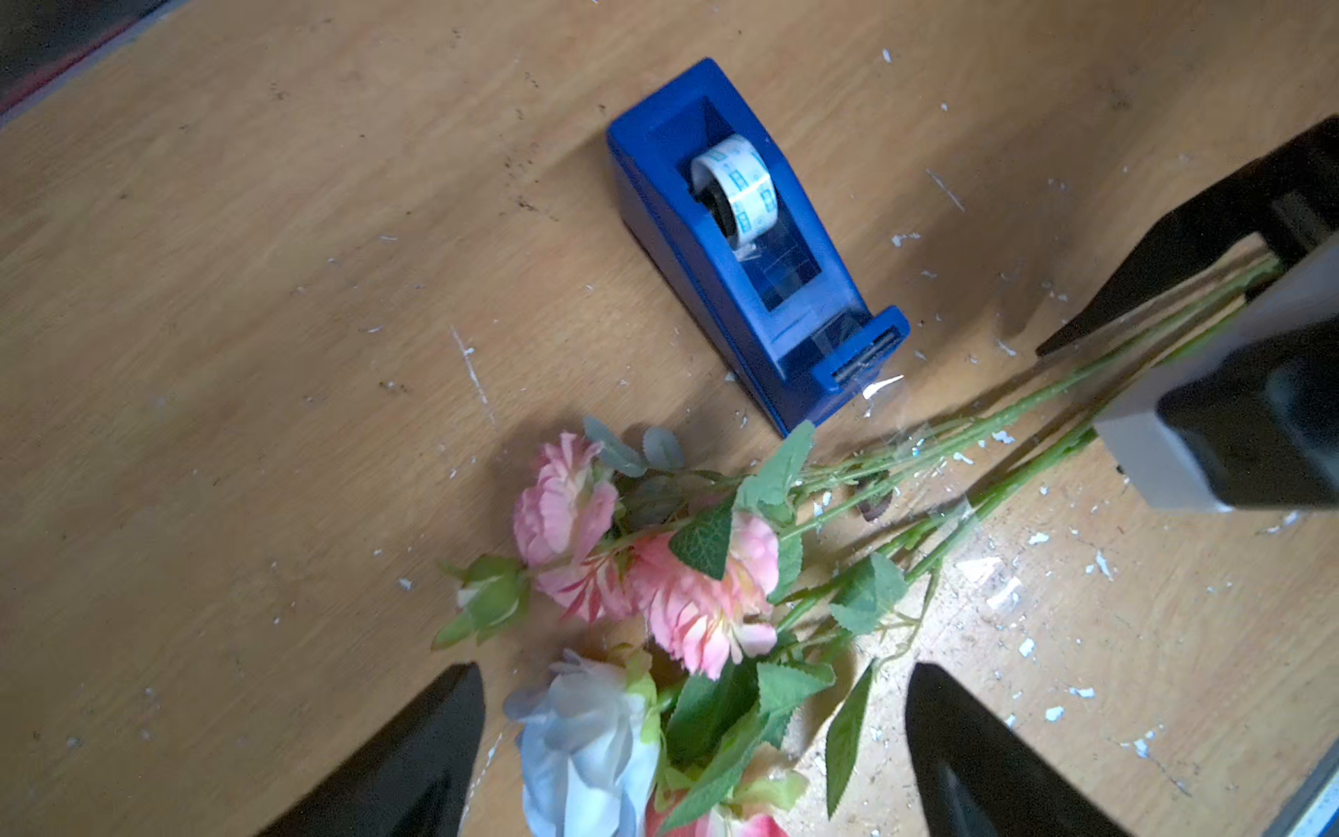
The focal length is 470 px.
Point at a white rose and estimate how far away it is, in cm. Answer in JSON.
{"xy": [588, 759], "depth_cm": 16.0}
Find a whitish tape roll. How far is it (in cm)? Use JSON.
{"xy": [732, 176], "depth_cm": 18.4}
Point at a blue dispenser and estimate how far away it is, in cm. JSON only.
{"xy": [783, 315], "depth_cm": 19.8}
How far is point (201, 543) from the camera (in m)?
0.23
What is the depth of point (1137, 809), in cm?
21.8
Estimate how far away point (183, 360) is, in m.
0.25
